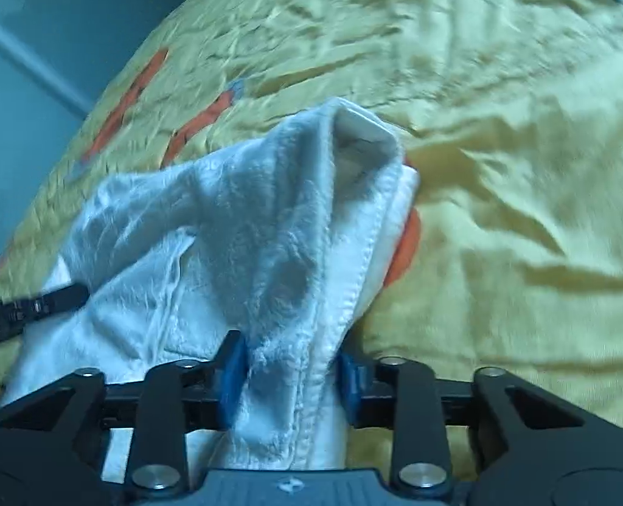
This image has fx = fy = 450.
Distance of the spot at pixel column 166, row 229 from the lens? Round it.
Approx. 22cm
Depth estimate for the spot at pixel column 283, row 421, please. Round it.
Approx. 11cm
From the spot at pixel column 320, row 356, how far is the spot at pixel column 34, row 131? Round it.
Approx. 108cm
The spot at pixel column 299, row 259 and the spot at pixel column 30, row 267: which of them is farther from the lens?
The spot at pixel column 30, row 267
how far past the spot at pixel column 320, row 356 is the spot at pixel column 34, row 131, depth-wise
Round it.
Approx. 79cm
